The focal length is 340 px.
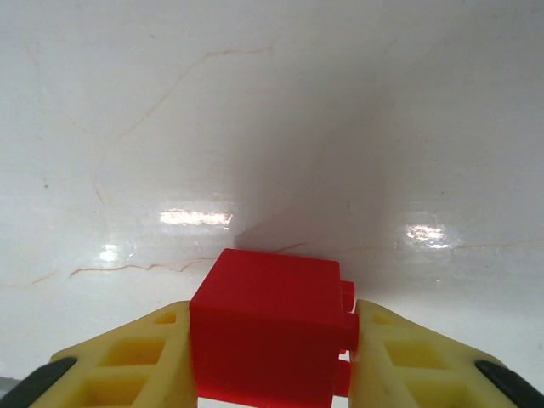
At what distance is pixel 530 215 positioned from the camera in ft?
0.315

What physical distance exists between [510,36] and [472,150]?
0.095 feet

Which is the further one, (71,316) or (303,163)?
(71,316)

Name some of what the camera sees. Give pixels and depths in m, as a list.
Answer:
- red lego [267, 328]: 0.078 m

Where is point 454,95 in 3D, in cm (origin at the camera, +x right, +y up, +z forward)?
(5.0, 2.9, 9.0)

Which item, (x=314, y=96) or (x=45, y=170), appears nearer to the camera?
(x=314, y=96)

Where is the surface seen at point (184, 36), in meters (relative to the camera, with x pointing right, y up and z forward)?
(-0.025, 0.049, 0.097)

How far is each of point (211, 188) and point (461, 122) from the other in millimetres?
77

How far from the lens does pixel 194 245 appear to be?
4.68 inches

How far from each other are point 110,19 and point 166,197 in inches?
2.23

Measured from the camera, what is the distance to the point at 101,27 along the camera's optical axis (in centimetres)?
10.0

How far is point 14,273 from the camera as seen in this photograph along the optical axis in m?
0.138

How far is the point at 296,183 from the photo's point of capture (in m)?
0.105

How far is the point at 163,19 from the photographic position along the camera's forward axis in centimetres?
9.6

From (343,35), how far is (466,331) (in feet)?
0.334

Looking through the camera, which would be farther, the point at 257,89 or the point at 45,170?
the point at 45,170

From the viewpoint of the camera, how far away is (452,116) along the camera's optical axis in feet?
0.299

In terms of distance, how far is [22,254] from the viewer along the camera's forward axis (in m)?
0.134
